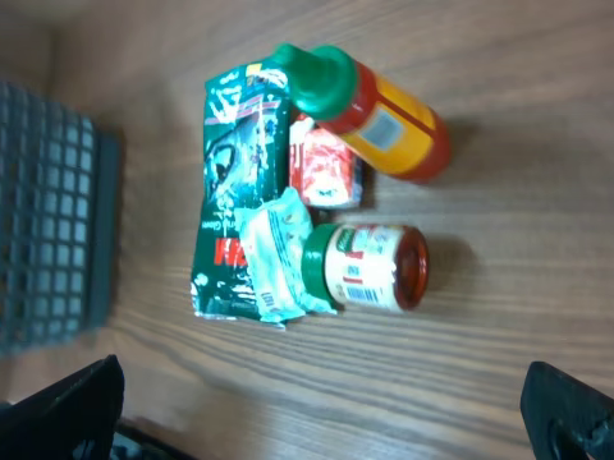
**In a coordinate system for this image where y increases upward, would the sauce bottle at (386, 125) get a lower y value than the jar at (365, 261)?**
no

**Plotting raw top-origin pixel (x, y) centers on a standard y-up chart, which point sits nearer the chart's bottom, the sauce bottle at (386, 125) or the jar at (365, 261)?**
the sauce bottle

